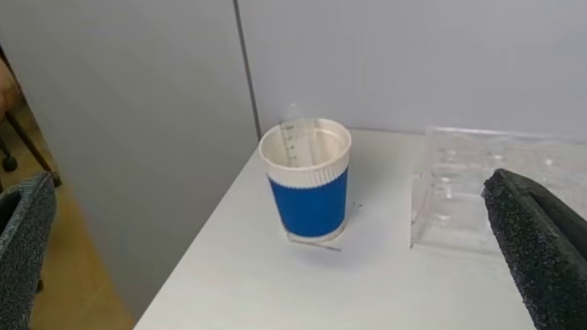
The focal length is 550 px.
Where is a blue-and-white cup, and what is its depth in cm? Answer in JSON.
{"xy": [309, 187], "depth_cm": 46.1}
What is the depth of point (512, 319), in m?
0.407
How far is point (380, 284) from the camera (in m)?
0.459
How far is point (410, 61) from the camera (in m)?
0.568
